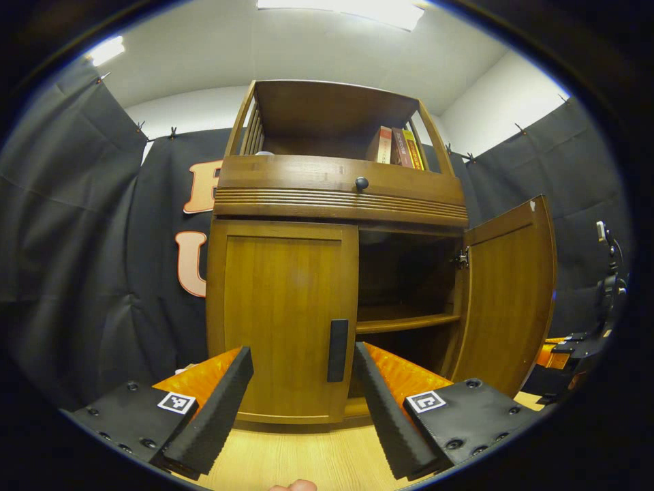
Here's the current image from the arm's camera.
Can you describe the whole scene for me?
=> A brown wooden cabinet stands on a light wood-grain surface, with its right door open and a few books in the open space at the top. Dark curtains hang around it, with large orange-pink letters on the left. The open jaws of a gripper reach in from the bottom of the view.
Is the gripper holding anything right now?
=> No, its jaws are open and there is nothing between them.
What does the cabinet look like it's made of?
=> It looks like it's made of brown wood.
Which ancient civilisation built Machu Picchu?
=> The Inca
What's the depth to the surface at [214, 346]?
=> Approximately 33.5 cm.
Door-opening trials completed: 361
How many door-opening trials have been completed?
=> 361 door-opening trials have been completed.
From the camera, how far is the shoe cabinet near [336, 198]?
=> Approximately 42.3 cm.
